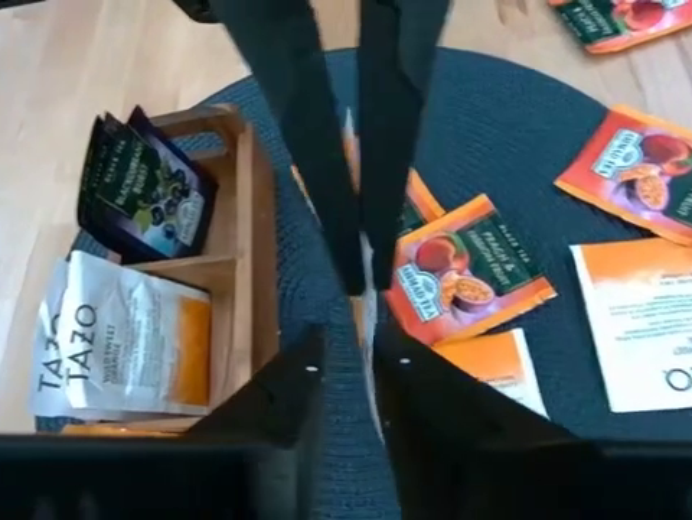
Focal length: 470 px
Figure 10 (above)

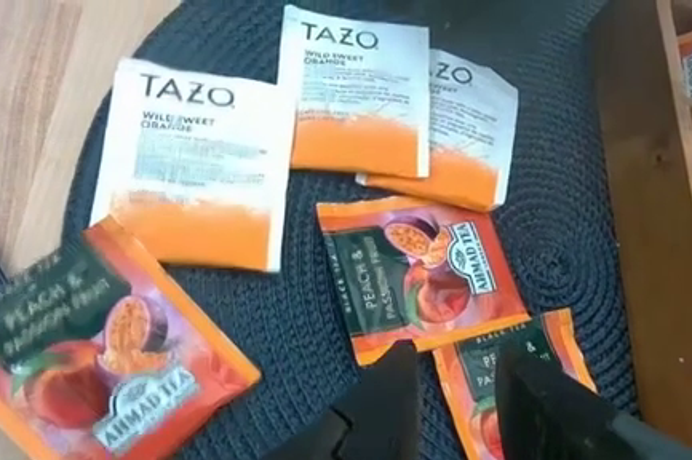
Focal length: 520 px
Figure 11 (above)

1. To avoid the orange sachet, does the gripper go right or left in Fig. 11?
right
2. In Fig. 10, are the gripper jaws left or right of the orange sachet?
left
